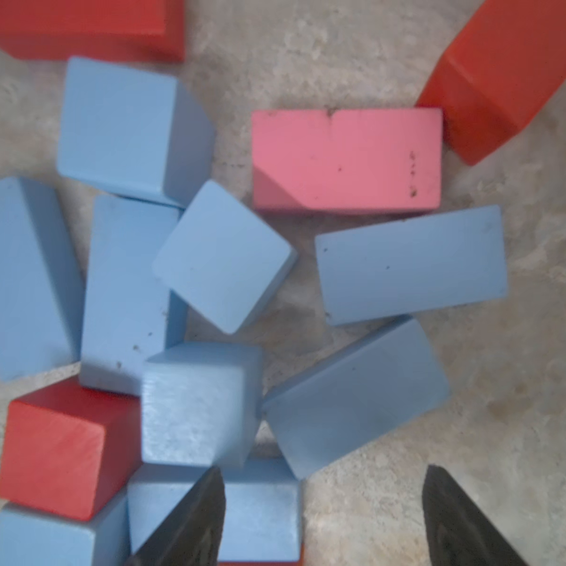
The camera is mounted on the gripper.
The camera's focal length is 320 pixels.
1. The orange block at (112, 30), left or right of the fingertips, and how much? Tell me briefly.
Estimate: 6.9 centimetres left.
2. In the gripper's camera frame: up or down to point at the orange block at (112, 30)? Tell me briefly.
Up, toward the orange block at (112, 30).
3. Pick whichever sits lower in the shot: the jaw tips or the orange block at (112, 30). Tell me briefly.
In the shot, the jaw tips appear lower than the orange block at (112, 30).
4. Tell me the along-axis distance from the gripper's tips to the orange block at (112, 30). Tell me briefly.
6.4 centimetres forward.
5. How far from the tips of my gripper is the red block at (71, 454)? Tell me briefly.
Something like 8.0 centimetres.
